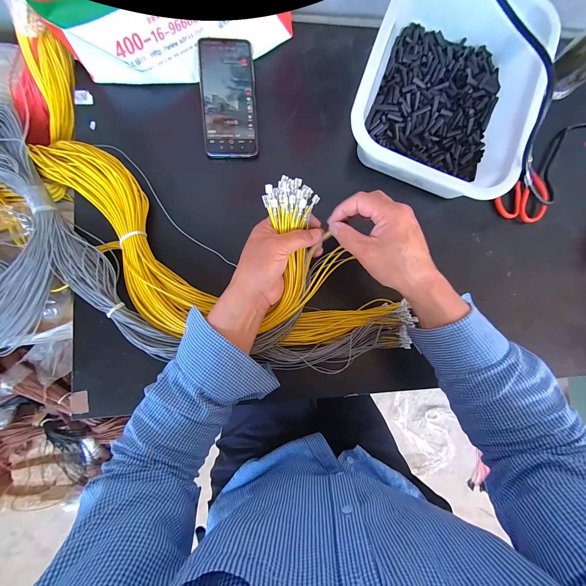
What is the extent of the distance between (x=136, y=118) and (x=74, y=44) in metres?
0.091

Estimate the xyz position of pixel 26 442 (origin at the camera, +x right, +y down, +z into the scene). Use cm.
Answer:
(-79.3, 44.6, 77.0)

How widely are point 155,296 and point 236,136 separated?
0.853 ft

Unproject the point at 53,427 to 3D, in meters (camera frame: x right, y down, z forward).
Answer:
(-0.648, 0.364, 0.699)

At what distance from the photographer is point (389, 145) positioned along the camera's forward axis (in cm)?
41.1

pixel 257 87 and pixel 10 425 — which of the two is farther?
pixel 10 425

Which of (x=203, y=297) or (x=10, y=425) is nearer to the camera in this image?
(x=203, y=297)

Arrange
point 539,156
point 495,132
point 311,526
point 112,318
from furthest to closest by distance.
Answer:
1. point 539,156
2. point 495,132
3. point 311,526
4. point 112,318

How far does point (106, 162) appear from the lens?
1.099 ft

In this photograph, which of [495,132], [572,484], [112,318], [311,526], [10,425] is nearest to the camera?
[572,484]

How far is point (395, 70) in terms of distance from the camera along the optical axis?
401mm

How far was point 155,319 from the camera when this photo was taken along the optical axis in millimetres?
341

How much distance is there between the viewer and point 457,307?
269mm

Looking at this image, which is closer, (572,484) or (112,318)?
(572,484)

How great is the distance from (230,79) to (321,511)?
0.643 meters

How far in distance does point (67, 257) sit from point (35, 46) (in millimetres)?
284

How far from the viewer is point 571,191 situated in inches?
17.92

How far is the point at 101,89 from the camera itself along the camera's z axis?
0.379 m

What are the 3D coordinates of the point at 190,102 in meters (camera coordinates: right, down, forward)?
(-0.157, -0.290, 0.395)

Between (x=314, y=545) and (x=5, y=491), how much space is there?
1.043 metres

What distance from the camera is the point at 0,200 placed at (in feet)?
1.291

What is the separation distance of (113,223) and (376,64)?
0.412 metres

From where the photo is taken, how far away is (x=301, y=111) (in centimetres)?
40.4
